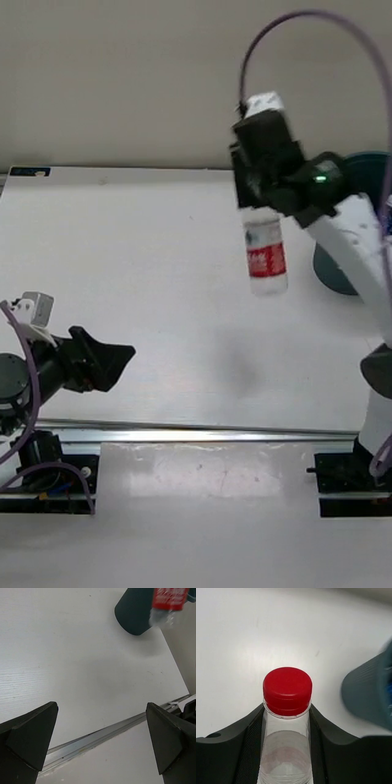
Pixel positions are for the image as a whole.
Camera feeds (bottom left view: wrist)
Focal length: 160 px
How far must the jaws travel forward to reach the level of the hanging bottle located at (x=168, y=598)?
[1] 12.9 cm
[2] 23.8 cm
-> 2
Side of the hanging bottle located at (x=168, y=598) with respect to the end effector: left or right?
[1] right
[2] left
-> 1
